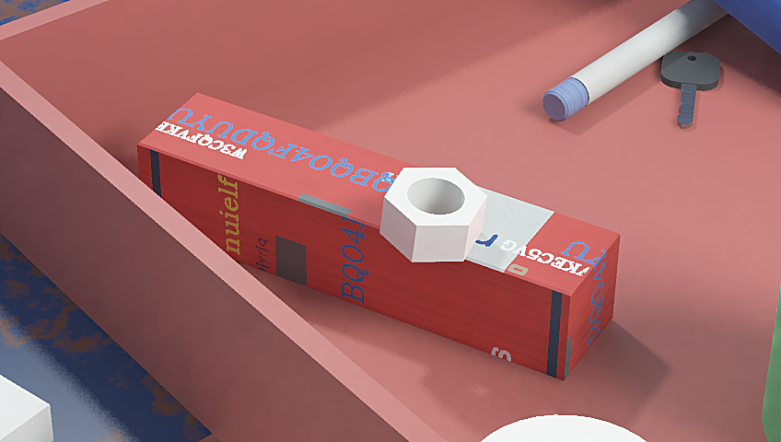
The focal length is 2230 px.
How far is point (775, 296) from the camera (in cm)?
83.7
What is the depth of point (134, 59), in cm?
88.8
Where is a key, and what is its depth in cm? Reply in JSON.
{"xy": [689, 79], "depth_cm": 94.9}
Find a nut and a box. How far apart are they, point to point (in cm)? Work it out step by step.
Nut: at (433, 215), depth: about 77.7 cm
Box: at (339, 250), depth: about 81.8 cm
Offset in the image plane: about 3.6 cm
Depth offset = 81.8 - 77.7 = 4.1 cm
Distance = sqrt(offset in the image plane^2 + depth offset^2) = sqrt(3.6^2 + 4.1^2) = 5.5 cm
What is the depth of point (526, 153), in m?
0.910
